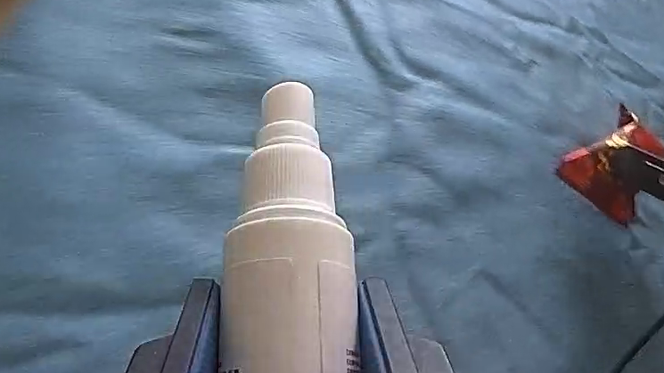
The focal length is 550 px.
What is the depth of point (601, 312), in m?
0.243
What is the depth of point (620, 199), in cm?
25.4
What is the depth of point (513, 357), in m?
0.218
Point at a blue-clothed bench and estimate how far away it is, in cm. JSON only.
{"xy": [134, 114], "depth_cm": 24.4}
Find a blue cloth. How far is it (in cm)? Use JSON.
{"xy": [383, 25], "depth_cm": 32.9}
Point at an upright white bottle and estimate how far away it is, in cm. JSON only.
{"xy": [290, 319], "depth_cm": 10.2}
